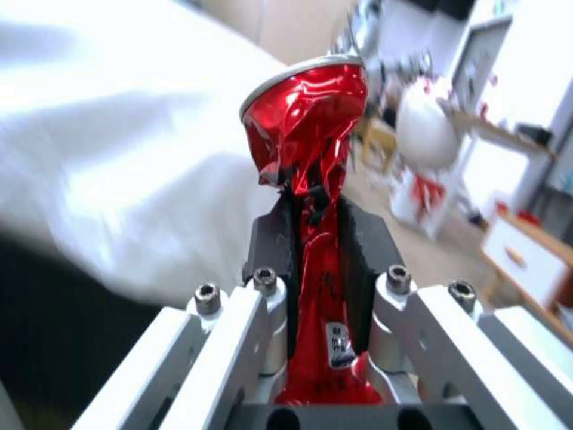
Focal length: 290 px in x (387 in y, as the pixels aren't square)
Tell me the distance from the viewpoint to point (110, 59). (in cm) 21.5cm.
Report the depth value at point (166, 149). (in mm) 228mm.
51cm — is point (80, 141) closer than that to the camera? Yes.
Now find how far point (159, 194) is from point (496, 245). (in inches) 73.9in.
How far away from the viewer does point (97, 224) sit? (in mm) 216mm.
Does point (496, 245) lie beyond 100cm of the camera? Yes.
